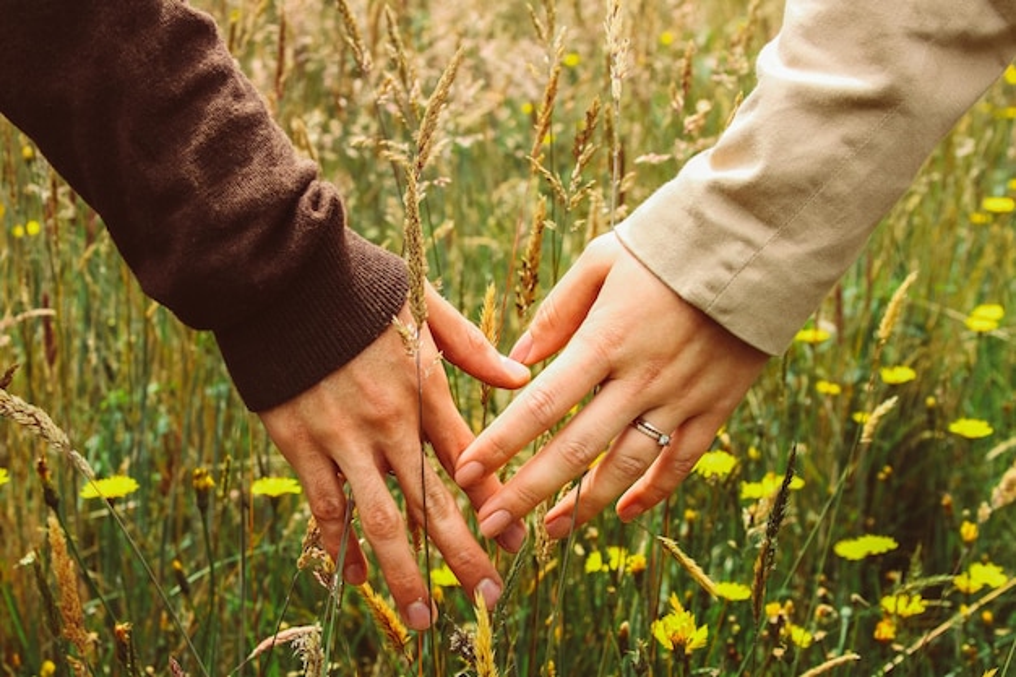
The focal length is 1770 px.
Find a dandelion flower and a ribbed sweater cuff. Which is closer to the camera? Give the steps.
Dandelion flower: pixel (864, 546), depth ≈ 97.7 cm
Ribbed sweater cuff: pixel (315, 322), depth ≈ 72.9 cm
Comparison: 72.9 < 97.7
Closer: ribbed sweater cuff
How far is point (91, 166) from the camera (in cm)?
73.2
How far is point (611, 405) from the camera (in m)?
0.720
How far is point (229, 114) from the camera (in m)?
0.725
